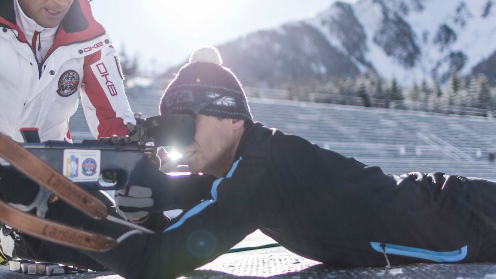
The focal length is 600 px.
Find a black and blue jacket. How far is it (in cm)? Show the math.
Pixel: (309, 212)
Endpoints: (91, 256), (479, 200)
Size in pixels = sqrt((479 - 91)**2 + (256 - 200)**2) = 392 px
True size ~ 80.0 cm
Distance from the camera = focal length * true size / size in pixels = 600 * 80.0 / 392 = 122.4 cm
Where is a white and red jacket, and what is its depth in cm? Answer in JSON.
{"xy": [0, 63], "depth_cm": 158.2}
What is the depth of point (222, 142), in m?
1.340
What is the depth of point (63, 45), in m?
1.686
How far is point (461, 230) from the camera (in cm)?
128.5
